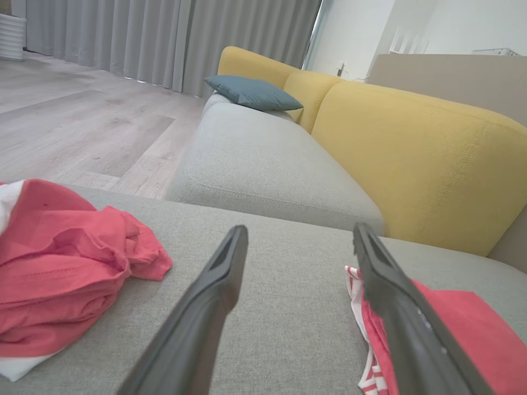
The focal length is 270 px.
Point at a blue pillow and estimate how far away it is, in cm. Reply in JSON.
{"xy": [252, 92], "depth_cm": 155.9}
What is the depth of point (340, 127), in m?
1.260
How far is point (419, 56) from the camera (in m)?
1.314
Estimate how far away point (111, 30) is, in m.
2.838
